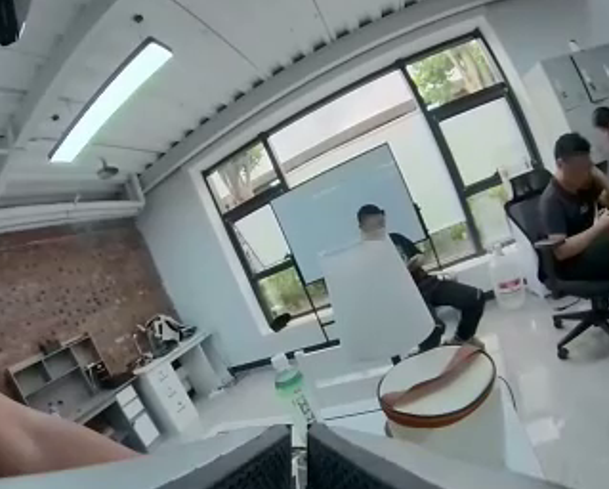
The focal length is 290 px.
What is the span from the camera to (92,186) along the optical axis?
301.6 cm

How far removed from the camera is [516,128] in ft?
8.471

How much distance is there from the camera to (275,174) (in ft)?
10.982

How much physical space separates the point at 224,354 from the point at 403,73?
12.813 ft

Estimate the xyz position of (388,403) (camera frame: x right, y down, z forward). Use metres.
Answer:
(0.090, 0.165, 0.269)

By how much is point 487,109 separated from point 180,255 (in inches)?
153.82

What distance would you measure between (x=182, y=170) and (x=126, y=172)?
0.695m

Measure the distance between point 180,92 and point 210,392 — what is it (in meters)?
3.218

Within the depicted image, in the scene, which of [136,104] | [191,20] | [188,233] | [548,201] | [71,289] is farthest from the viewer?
[188,233]

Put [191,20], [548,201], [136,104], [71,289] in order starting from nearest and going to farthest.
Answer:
[548,201], [191,20], [136,104], [71,289]

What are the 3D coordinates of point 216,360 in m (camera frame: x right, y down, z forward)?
(-1.123, 1.462, 3.399)

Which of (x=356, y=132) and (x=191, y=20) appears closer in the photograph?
(x=191, y=20)

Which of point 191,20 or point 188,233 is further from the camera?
point 188,233

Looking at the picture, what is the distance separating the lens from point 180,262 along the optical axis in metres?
3.560

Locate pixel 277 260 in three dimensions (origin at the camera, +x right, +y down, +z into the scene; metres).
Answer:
(-0.328, 0.197, 3.545)

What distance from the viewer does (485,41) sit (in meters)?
2.449

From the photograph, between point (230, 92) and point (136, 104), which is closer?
point (136, 104)

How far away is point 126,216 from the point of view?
11.588ft

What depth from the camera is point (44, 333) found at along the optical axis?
2037mm

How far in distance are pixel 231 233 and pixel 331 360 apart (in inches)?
115.04

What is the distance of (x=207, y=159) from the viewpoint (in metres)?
3.334

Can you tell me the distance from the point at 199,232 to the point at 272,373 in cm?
190.5

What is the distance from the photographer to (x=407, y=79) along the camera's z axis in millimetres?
2788
